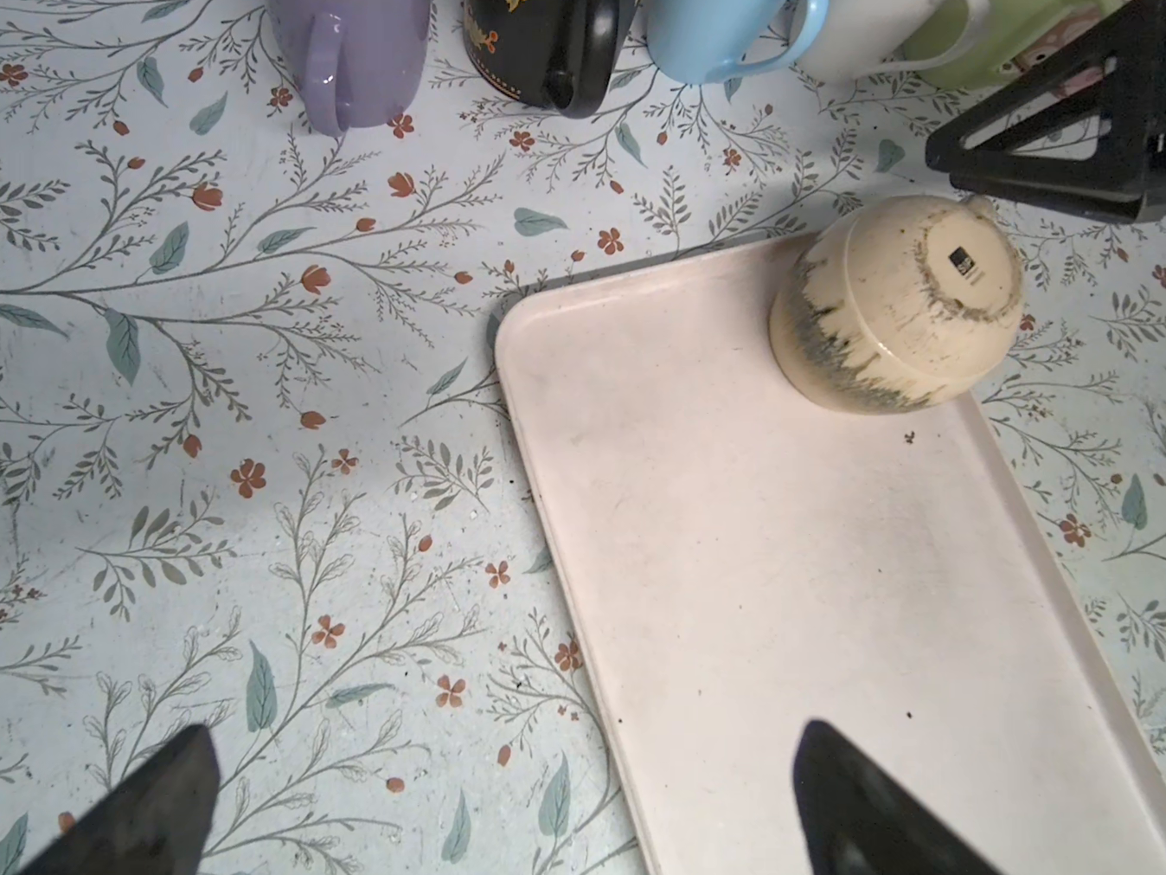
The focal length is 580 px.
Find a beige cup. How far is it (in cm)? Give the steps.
Position in the image: (899, 302)
Edges: (892, 198), (898, 411)
Apparent span = √((898 − 892)² + (411 − 198)²) = 213 px
Actual span ≈ 9.9 cm
Depth = focal length × actual span / apparent span = 580 × 9.9 / 213 = 27.0 cm
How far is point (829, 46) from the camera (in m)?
0.38
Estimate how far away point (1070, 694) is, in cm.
31.0
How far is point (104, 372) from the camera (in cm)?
28.8
